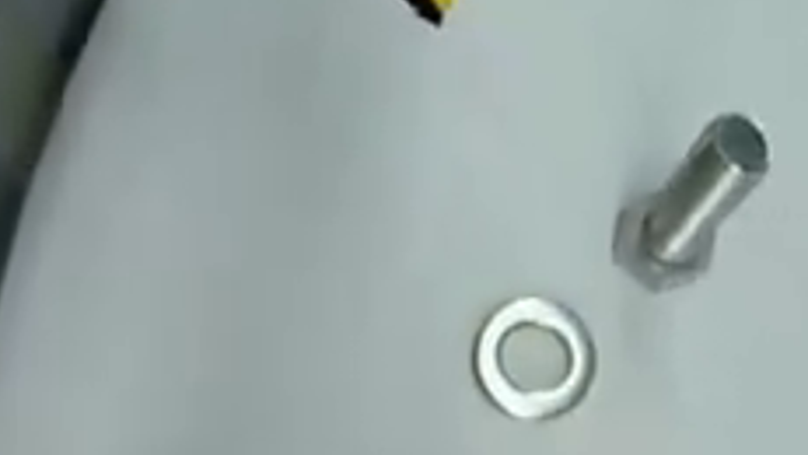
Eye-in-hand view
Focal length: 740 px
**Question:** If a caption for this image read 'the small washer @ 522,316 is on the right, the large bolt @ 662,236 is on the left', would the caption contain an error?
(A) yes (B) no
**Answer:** (A)

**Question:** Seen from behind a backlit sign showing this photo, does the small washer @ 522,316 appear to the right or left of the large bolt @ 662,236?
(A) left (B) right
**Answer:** (B)

